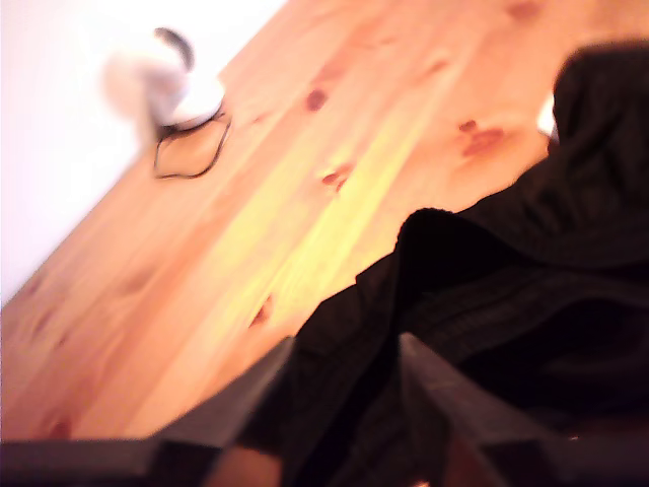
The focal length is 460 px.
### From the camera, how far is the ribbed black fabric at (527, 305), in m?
0.230 m.

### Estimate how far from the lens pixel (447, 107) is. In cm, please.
44.2 cm.

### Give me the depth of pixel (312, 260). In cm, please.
38.8 cm.

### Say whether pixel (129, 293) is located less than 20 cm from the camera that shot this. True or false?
False.

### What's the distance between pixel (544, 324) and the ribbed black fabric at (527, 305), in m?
0.011 m.

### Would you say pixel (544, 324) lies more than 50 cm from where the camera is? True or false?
False.

